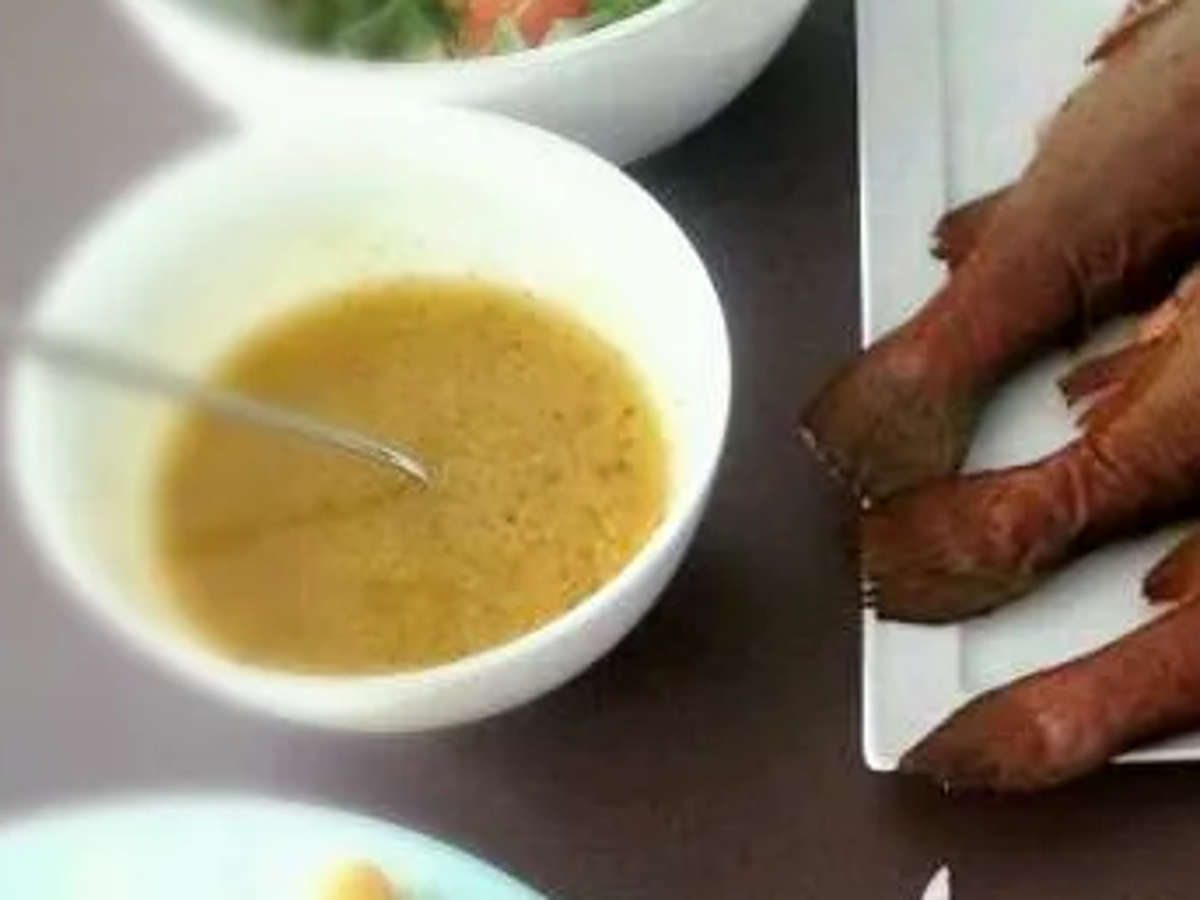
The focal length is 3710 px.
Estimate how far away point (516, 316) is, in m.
0.772
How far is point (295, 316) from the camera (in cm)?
76.5
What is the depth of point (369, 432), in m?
0.758
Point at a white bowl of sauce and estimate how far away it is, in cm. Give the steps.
Location: (407, 355)
Opposite edges: (15, 488), (729, 355)
Span in pixels = √((729 - 15)² + (488 - 355)²) = 726 px
Real span ≈ 14.7 cm
Depth = focal length · real span / span in pixels = 3710 · 14.7 / 726 = 75.1 cm
